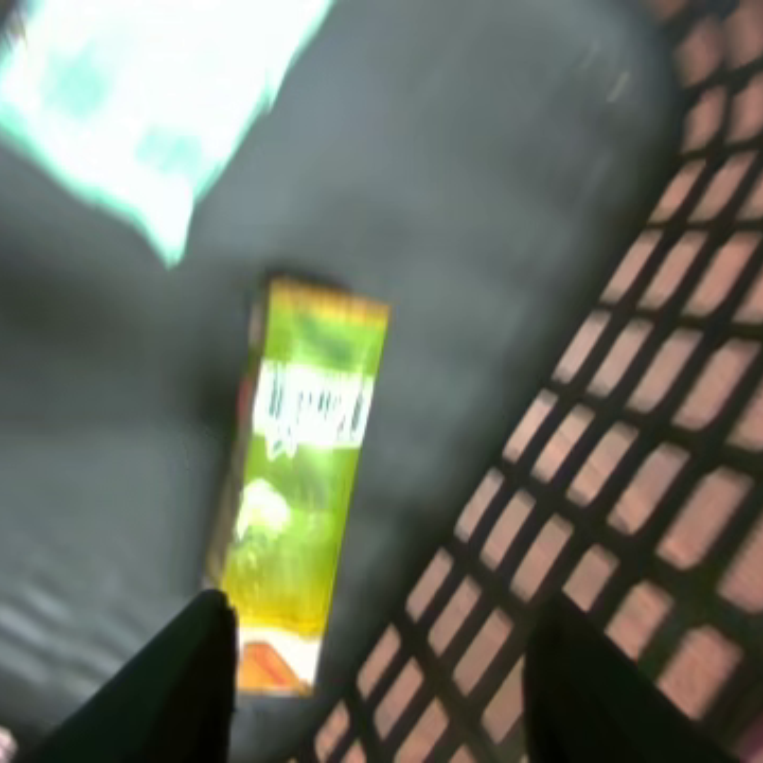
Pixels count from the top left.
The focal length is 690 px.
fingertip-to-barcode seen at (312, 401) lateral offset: 1.7 centimetres to the left
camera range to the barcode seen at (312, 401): 21.5 centimetres
